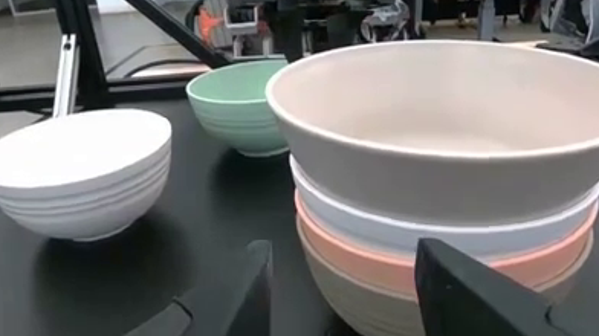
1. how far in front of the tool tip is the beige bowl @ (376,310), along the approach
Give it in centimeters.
roughly 8.8 centimeters
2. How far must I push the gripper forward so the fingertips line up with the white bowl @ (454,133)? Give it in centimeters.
roughly 20.7 centimeters
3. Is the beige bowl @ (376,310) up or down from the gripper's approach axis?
down
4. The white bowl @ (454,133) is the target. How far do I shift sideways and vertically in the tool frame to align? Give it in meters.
0.090 meters right, then 0.029 meters down
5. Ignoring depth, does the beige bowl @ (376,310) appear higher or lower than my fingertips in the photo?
lower
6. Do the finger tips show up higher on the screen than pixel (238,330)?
yes
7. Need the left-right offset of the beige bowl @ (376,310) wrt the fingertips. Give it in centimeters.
2.5 centimeters right
